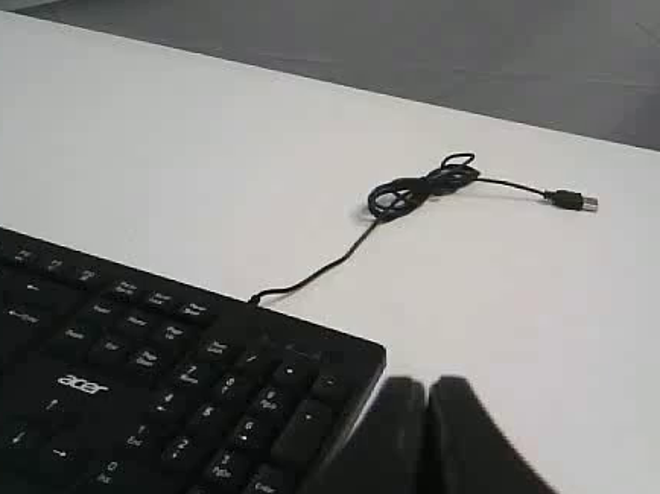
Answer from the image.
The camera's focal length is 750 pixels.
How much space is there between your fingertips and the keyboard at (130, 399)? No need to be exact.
231 mm
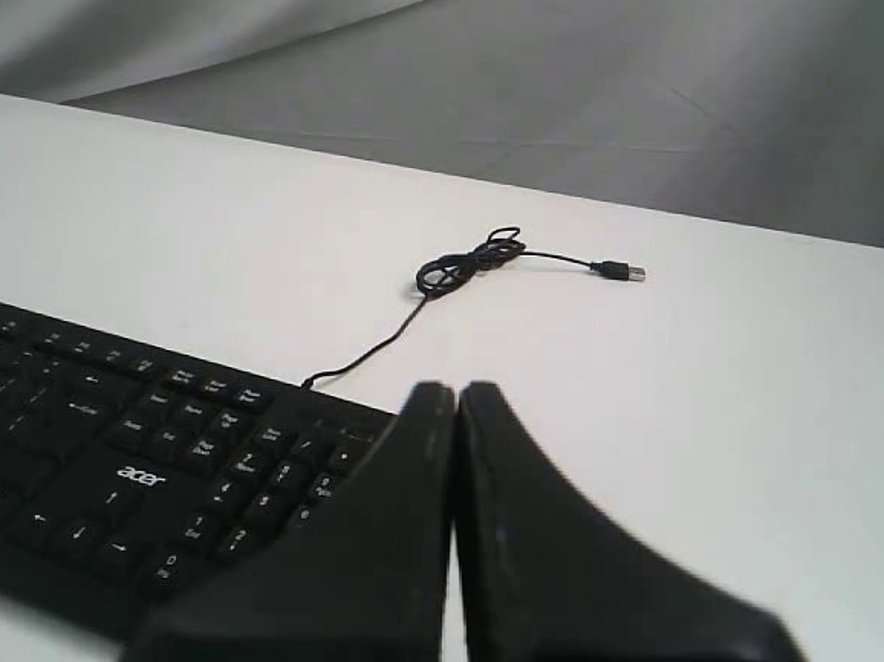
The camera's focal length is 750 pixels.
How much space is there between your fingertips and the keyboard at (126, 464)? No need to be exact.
260 mm
